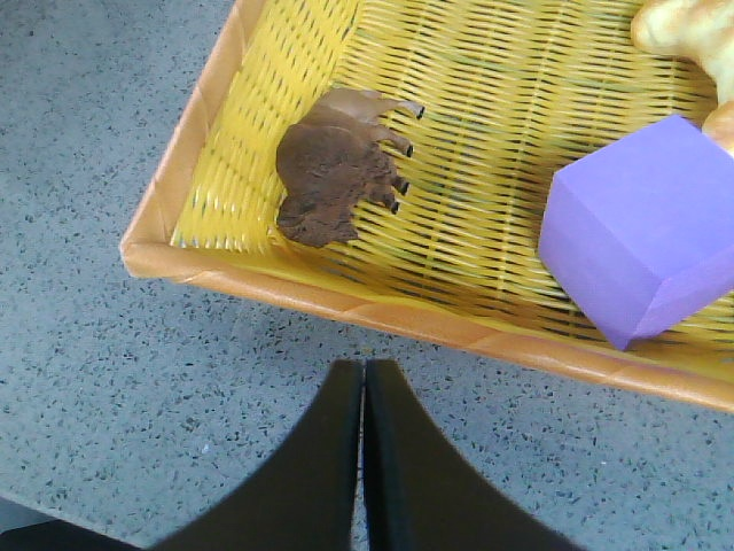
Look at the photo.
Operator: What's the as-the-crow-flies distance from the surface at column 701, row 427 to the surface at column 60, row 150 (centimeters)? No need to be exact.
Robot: My estimate is 34 cm.
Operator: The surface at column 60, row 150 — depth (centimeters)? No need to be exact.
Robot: The camera is 31 cm from the surface at column 60, row 150.
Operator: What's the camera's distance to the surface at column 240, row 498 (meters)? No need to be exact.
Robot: Looks like 0.06 m.
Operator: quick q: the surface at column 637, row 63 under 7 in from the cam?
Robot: No.
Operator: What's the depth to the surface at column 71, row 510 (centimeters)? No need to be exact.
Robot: The camera is 24 cm from the surface at column 71, row 510.
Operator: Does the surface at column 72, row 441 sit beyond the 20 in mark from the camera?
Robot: No.
